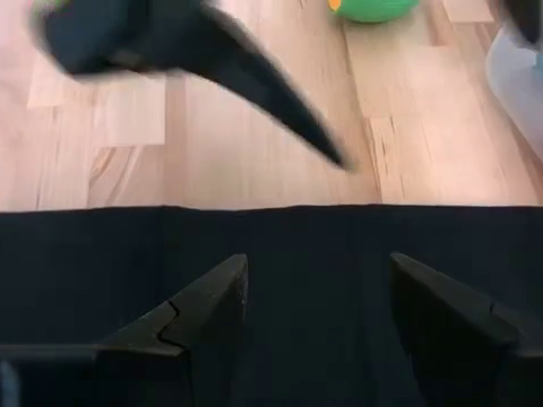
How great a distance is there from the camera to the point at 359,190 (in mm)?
240

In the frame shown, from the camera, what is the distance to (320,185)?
240 millimetres

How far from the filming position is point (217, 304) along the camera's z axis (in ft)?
0.243

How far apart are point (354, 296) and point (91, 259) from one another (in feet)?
0.466

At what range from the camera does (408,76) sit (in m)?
0.278

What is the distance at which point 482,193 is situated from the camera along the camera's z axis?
242 mm

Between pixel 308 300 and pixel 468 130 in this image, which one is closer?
pixel 308 300

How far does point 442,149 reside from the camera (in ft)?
0.834

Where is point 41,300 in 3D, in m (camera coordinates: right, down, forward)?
(-0.117, 0.049, 0.191)

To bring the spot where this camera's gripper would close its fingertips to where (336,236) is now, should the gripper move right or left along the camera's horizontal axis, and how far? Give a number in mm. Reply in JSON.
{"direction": "right", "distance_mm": 23}

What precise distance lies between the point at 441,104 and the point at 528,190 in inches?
3.39

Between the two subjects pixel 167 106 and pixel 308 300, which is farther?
pixel 167 106

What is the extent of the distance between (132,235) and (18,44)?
0.187m

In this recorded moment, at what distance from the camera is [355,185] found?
0.790 feet

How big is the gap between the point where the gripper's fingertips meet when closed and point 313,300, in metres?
0.100

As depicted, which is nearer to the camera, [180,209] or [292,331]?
[292,331]

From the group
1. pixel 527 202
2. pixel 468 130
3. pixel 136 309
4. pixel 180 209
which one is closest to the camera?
pixel 136 309

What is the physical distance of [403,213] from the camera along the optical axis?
22.7cm

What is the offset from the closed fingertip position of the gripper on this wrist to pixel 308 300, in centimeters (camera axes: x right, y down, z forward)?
(0.5, 3.4, 9.3)

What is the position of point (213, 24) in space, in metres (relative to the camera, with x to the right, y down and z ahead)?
(-0.018, -0.055, 0.114)

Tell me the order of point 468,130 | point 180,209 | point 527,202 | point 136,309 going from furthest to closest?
point 468,130
point 527,202
point 180,209
point 136,309

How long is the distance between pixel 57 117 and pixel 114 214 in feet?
0.323

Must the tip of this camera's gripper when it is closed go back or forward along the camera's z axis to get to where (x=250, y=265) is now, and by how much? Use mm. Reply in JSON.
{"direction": "forward", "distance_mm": 98}

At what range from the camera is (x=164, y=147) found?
24.6 centimetres

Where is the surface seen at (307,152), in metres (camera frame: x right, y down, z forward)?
(0.024, -0.035, 0.249)

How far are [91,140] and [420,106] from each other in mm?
231

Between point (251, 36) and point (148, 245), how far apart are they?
182mm
